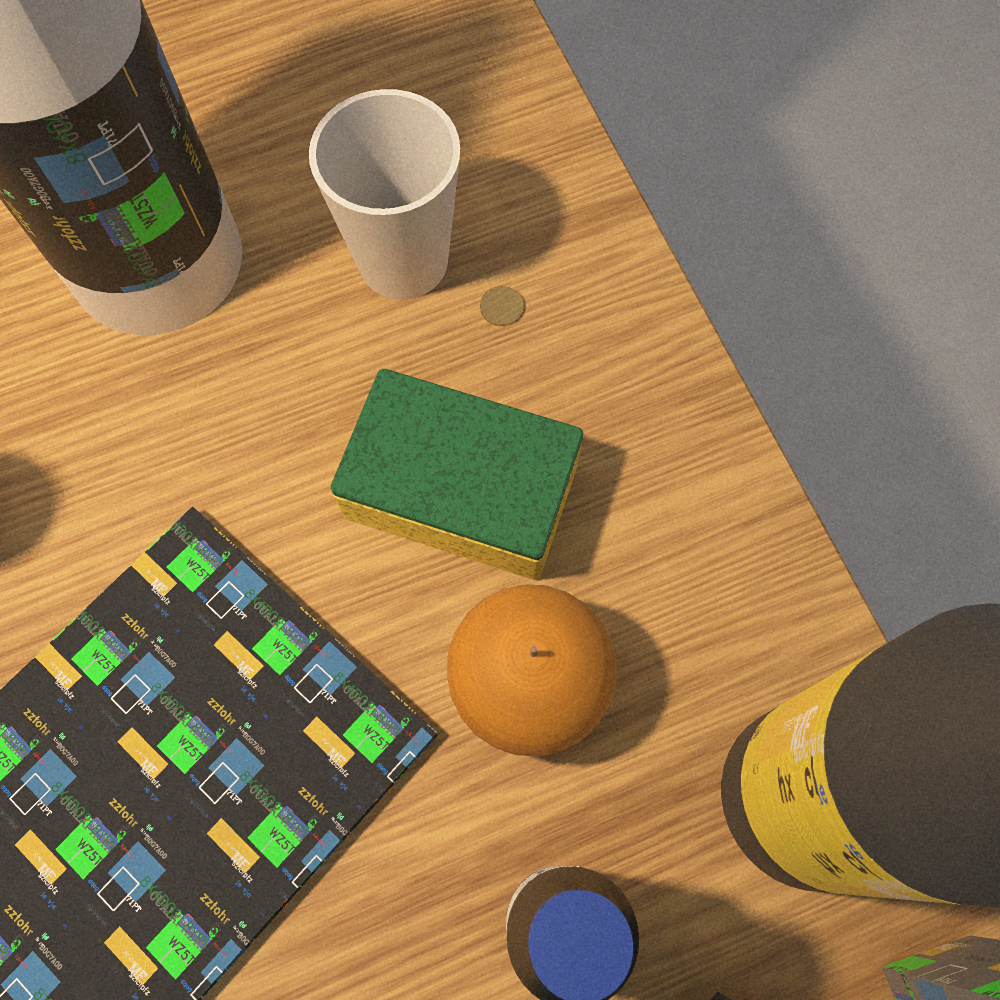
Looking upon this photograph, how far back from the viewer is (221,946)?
0.409 m

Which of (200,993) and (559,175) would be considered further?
(559,175)

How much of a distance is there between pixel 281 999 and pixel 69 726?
0.143m

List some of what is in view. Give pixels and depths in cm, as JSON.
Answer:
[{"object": "sponge", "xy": [458, 472], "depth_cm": 44.4}, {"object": "cup", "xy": [386, 172], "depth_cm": 49.5}]

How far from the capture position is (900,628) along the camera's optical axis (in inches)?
46.52

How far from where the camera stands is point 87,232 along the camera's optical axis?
16.86 inches

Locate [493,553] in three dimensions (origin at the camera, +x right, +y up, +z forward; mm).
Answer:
(-3, -23, 448)

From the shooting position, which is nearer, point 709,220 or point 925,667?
point 925,667

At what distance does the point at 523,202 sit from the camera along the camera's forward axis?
53.6 centimetres

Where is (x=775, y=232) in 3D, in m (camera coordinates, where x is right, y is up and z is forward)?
(0.363, 0.353, 1.359)

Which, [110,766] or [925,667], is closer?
[925,667]

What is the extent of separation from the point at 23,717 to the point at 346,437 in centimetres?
18.6

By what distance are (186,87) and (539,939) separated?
47.6 centimetres

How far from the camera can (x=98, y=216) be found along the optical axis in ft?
1.379

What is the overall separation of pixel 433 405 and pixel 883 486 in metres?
0.926

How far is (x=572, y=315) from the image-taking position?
1.685 feet

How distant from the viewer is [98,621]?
453 mm

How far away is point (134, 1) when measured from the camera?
0.374 meters
